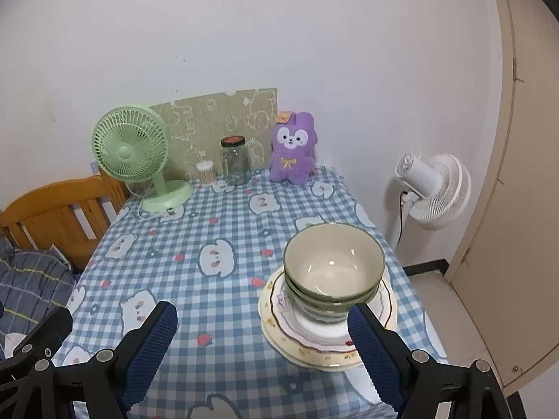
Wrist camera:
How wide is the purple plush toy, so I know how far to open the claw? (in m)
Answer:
Around 0.124 metres, I'd say.
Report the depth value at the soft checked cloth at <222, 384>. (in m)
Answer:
Roughly 0.296 metres from the viewpoint.
